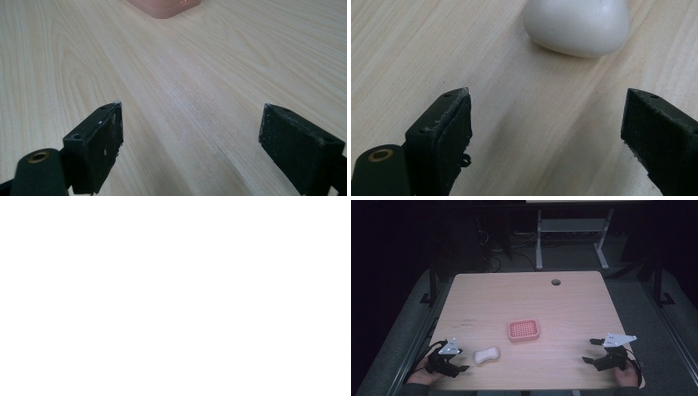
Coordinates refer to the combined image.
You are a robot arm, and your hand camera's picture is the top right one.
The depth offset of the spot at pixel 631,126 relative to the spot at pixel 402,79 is -4.5 centimeters.
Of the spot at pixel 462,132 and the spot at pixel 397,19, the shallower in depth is the spot at pixel 462,132.
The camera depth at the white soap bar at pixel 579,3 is 10.5 centimeters.
